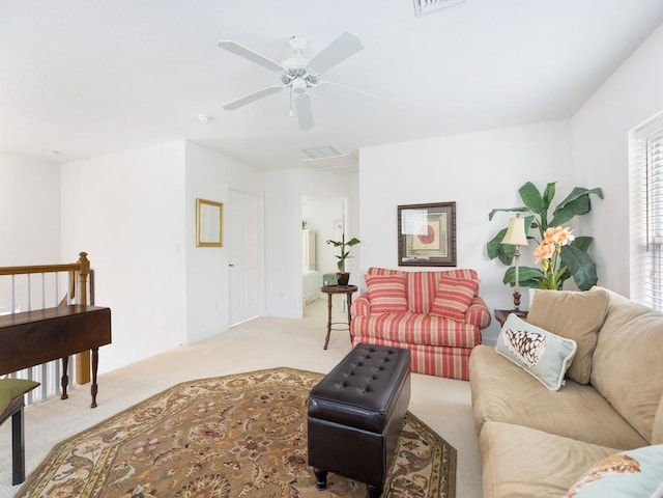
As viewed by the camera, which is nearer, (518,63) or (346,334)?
(518,63)

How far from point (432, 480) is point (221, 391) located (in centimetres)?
175

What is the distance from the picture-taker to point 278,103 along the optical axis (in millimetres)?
2836

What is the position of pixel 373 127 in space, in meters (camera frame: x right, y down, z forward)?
(0.47, -1.37, 3.48)

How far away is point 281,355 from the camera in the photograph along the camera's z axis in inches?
137

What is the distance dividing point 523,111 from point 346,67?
6.63 feet

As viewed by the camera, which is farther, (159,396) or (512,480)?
(159,396)

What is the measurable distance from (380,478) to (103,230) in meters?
4.89

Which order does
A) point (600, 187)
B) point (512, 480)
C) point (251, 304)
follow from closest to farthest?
point (512, 480)
point (600, 187)
point (251, 304)

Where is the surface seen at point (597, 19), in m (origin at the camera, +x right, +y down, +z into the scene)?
(1.58, -1.36, 1.84)

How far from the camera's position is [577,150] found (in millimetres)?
3203

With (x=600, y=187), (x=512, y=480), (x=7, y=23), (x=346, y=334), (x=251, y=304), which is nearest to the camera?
(x=512, y=480)

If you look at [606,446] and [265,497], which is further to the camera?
[265,497]

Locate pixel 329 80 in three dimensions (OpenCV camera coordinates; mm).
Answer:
(-13, -1361, 2508)

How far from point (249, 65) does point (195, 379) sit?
2.68 m

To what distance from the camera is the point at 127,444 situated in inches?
75.3

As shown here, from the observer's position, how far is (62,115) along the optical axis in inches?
122

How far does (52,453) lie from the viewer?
1.83 metres

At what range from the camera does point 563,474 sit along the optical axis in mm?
1034

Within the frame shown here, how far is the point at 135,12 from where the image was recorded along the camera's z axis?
1.73 m

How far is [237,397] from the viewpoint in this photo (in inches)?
98.0

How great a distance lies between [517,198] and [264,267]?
391cm

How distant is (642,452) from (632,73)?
2.69 metres
